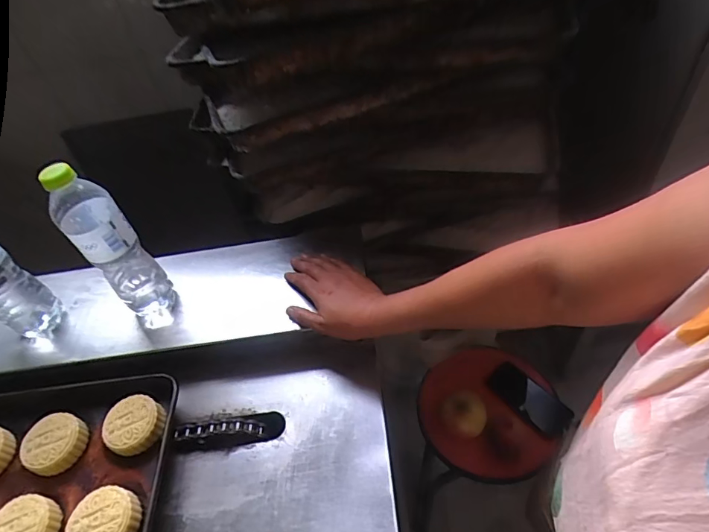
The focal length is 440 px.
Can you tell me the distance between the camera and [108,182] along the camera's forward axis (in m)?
1.204

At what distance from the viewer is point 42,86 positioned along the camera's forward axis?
3.347ft

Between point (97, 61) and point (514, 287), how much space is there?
3.541 ft

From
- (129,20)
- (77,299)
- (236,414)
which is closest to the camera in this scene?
(236,414)

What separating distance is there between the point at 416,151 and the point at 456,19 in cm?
20.4

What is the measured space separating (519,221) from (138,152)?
0.959 metres

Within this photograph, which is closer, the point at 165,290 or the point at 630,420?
the point at 630,420

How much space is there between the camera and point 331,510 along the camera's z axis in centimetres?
46.7

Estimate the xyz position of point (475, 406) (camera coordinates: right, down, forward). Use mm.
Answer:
(241, 279, 875)

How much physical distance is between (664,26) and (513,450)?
794mm

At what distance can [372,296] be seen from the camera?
1.747 ft

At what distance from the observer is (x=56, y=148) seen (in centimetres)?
114.4

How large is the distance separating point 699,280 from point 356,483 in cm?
37.8

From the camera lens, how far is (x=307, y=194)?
2.533 ft

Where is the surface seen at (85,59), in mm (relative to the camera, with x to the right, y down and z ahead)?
(-615, -470, 1005)

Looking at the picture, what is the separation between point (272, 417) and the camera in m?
0.544

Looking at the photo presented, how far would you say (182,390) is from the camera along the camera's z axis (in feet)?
1.895

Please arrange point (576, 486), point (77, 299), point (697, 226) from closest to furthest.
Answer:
point (697, 226) < point (576, 486) < point (77, 299)

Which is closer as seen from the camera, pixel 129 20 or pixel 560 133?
pixel 560 133

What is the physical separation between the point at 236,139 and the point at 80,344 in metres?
0.383

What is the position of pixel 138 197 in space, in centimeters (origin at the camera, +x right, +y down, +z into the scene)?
(-61.6, -19.6, 125.3)

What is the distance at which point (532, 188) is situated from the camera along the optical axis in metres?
0.735

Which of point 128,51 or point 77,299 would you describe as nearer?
point 77,299
